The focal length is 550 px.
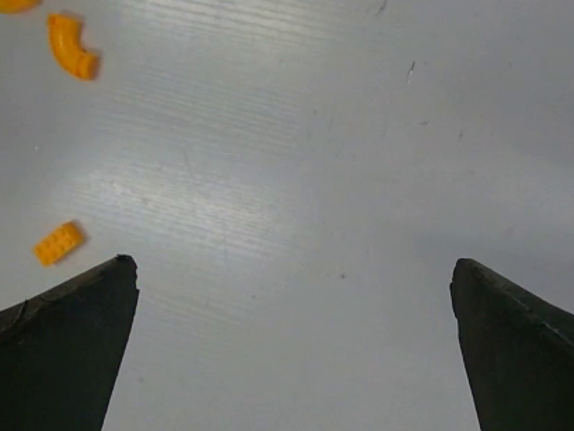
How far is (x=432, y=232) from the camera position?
30.5cm

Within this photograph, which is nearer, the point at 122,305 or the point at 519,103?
the point at 122,305

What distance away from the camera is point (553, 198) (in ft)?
0.93

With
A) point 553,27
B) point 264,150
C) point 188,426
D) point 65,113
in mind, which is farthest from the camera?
point 188,426

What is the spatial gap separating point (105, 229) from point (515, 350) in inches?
12.07

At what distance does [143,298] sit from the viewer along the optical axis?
1.201 ft

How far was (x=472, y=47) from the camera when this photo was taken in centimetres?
27.9

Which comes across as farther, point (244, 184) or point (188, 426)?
point (188, 426)

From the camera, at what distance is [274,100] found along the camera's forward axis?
313 mm

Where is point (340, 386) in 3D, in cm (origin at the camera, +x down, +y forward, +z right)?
(10.6, 34.2, 3.3)

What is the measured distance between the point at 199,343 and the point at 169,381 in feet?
0.13

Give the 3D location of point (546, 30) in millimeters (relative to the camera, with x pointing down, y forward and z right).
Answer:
(-93, 267, 130)

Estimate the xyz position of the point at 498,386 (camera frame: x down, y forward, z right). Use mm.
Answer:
(35, 110, 43)

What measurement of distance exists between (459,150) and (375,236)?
0.07 metres

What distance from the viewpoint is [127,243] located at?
36.0cm

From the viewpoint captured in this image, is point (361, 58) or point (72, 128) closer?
point (361, 58)

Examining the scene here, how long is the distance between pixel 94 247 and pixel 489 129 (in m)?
0.26

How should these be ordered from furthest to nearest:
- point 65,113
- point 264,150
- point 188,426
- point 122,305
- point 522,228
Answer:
point 188,426
point 65,113
point 264,150
point 522,228
point 122,305

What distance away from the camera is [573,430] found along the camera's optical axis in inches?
3.08

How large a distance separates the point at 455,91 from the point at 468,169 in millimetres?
42

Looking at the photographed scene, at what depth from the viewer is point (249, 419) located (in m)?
0.36

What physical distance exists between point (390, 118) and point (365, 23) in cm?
5.3

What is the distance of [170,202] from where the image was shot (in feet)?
1.13
